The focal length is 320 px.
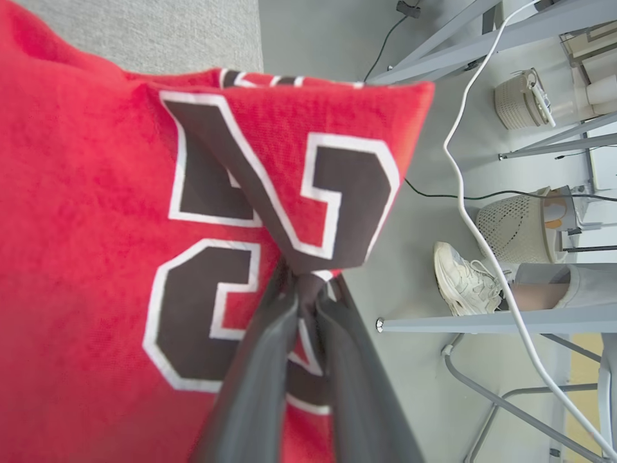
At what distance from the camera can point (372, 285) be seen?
96.3cm

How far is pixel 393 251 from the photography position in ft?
3.405

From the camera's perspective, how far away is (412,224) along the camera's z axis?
1102 mm

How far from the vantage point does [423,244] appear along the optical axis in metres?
1.145

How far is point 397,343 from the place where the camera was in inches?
38.68

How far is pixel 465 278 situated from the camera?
43.33 inches

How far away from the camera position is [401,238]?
1.064 metres

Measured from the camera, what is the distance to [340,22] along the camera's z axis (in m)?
1.060

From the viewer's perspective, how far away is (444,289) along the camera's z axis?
1.111 meters
